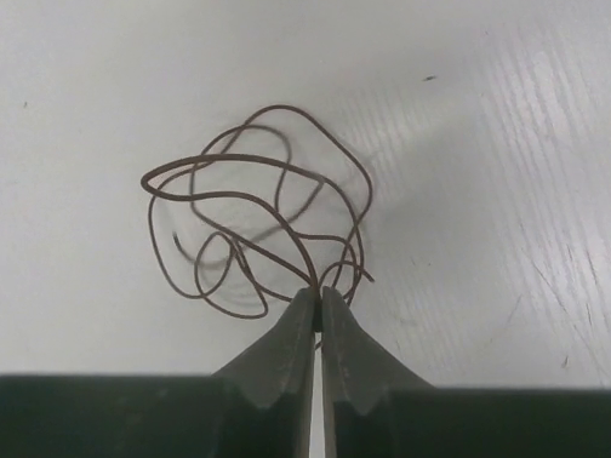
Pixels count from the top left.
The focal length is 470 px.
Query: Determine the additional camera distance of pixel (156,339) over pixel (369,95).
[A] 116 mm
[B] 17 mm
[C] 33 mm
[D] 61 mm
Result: D
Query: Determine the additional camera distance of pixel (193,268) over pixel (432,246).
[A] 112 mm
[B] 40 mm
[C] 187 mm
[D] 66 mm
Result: B
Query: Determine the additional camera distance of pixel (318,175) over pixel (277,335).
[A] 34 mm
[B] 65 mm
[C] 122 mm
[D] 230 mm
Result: C
